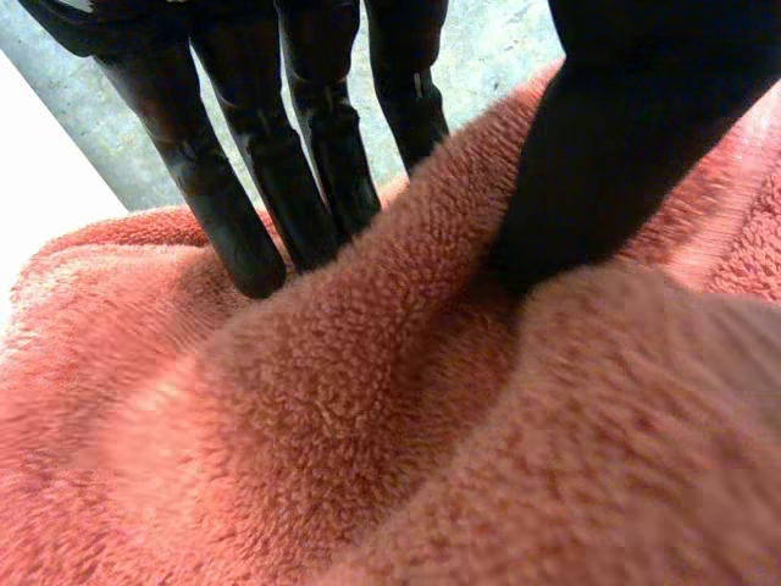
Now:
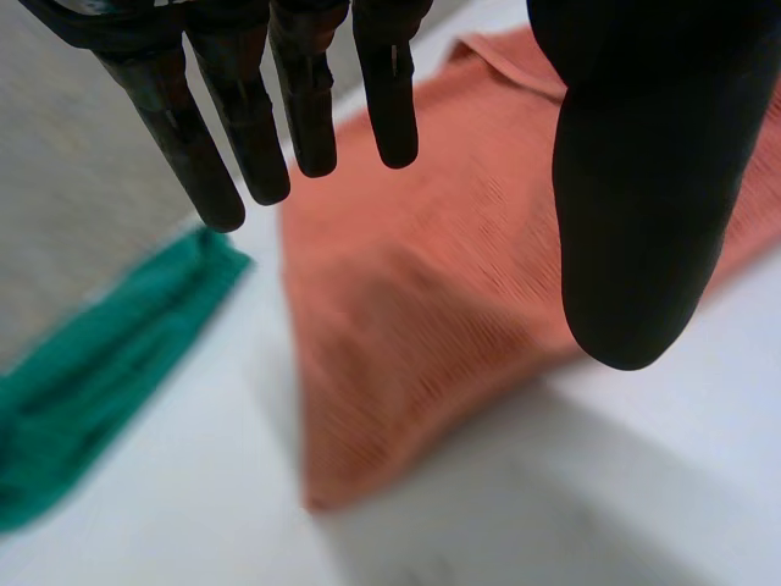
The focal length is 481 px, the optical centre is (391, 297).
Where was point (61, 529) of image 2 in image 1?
out of view
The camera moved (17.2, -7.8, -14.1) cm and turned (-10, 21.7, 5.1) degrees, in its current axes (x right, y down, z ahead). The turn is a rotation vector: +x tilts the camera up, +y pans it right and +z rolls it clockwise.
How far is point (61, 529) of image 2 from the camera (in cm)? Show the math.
Match in image 1: out of view, so can't triangulate
Depth ≈ 23.1 cm
